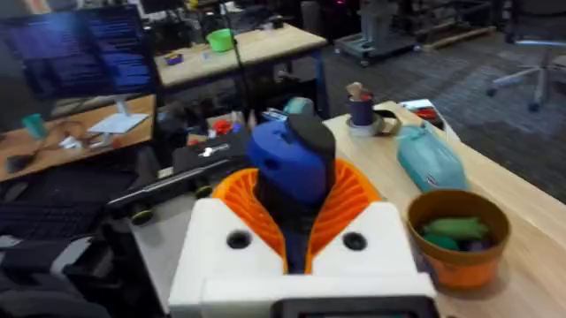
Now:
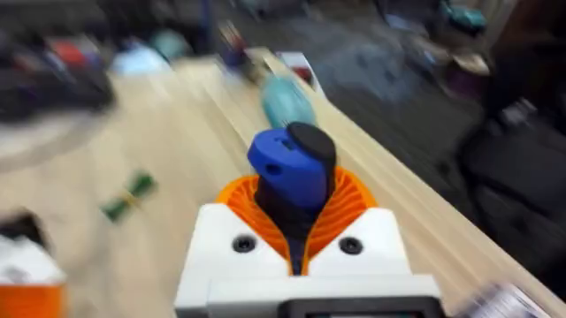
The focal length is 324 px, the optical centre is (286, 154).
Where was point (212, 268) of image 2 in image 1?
on the gripper
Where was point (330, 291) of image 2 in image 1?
on the gripper
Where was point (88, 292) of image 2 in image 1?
out of view
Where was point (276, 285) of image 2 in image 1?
on the gripper
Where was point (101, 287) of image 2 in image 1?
out of view
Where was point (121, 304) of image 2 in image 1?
out of view
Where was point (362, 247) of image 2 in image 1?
on the gripper
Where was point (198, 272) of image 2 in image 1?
on the gripper
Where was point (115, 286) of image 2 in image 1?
out of view
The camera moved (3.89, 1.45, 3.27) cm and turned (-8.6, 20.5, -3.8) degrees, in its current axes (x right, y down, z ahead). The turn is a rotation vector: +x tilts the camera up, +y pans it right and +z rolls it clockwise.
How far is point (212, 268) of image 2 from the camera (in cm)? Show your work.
In image 1: it moves with the camera, so can't triangulate
Estimated depth: about 10.8 cm
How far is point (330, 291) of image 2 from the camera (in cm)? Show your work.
In image 1: it moves with the camera, so can't triangulate
Estimated depth: about 9.8 cm
